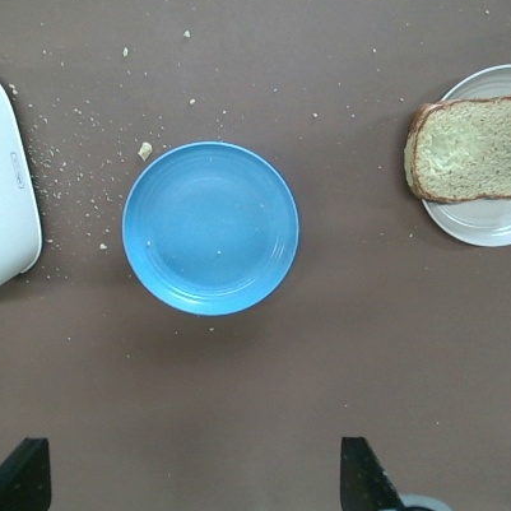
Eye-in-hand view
### fingertips short of the plate located at column 212, row 214 after moving the gripper 70 centimetres forward?
No.

### With this view, which vertical direction should the gripper go to line up with the plate located at column 212, row 214?
Up.

